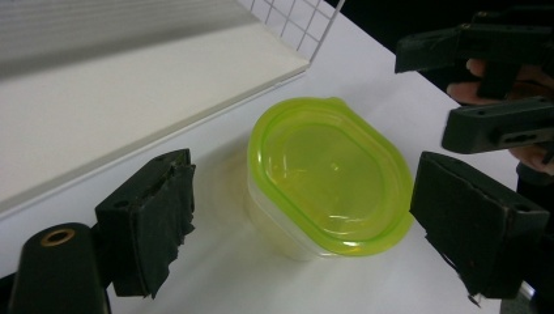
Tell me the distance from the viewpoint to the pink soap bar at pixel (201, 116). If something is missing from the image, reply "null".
null

How far from the spot at pixel (216, 229) is the spot at pixel (527, 101)?
Approximately 177 mm.

